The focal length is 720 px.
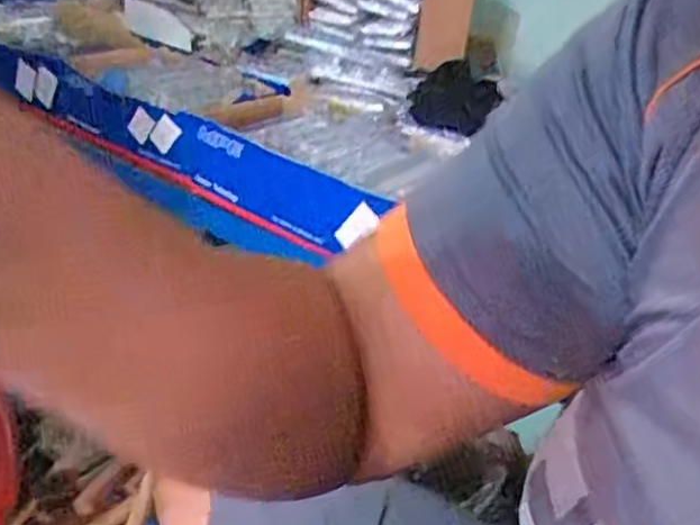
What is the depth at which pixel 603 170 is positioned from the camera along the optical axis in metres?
0.266

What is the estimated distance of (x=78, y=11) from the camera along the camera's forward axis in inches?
40.68

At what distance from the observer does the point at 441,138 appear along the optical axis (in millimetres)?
751

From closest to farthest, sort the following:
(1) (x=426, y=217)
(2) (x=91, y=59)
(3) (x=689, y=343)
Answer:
(3) (x=689, y=343) < (1) (x=426, y=217) < (2) (x=91, y=59)

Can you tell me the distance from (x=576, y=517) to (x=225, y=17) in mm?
911

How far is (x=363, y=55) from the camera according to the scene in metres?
0.907

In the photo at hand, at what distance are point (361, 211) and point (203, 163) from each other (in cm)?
19.9

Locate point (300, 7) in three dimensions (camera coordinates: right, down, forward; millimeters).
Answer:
(-70, -349, 1008)

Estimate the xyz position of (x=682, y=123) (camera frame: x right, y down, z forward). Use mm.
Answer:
(101, -42, 235)

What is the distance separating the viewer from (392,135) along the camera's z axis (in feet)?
2.483

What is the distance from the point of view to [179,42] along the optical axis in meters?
0.926

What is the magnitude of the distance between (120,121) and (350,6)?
0.357 meters

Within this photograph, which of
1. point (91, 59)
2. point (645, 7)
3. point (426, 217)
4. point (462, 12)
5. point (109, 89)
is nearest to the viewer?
point (645, 7)

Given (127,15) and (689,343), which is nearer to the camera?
(689,343)

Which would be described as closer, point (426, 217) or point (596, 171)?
point (596, 171)

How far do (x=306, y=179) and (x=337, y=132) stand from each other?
0.112 m

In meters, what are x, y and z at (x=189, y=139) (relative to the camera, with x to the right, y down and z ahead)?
(-0.164, -0.125, 0.730)

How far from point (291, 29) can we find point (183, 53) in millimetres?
145

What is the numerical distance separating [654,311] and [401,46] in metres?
0.744

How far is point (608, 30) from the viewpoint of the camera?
10.76 inches

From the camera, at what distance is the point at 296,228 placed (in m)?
0.689

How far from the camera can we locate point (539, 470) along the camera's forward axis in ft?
0.959
